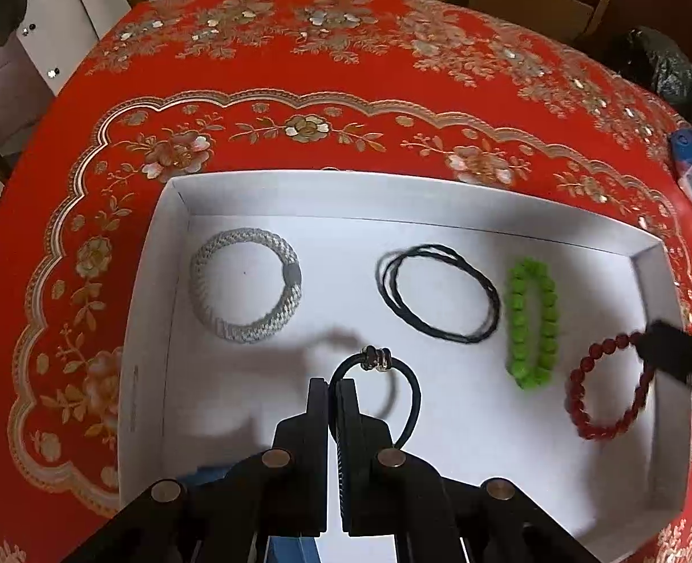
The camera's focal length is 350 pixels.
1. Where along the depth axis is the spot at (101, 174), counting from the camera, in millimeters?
187
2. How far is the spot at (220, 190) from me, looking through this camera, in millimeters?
163
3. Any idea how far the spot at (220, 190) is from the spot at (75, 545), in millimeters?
213
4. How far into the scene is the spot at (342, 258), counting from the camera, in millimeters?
179
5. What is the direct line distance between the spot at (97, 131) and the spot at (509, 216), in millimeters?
293
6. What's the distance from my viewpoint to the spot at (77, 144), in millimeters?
196
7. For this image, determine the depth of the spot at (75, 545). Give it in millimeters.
106
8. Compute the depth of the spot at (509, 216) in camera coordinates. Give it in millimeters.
187
